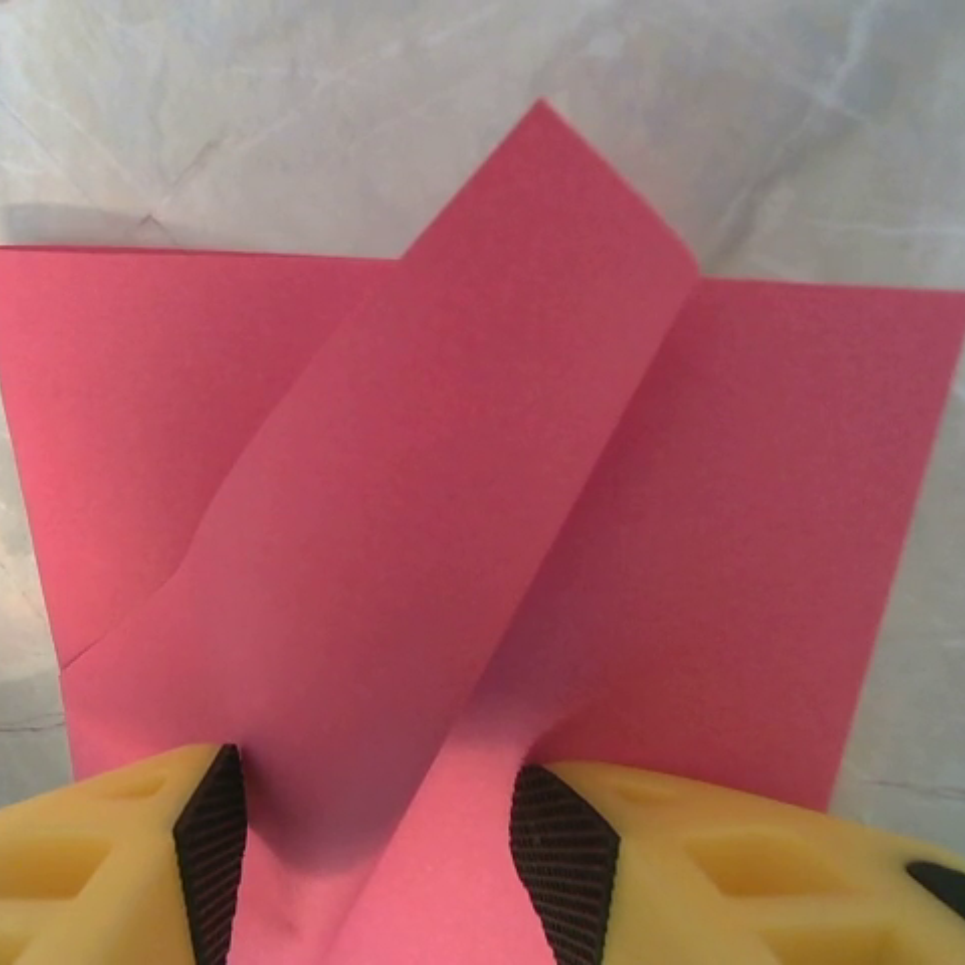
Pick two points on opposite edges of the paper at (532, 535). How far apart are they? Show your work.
Real size ≈ 10.1 cm
Endpoints: (52, 630), (926, 458)
Size in the image = √((926 − 52)² + (630 − 458)²) = 891 px
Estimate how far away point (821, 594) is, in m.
0.07
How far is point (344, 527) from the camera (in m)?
0.08
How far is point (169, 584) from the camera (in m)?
0.10
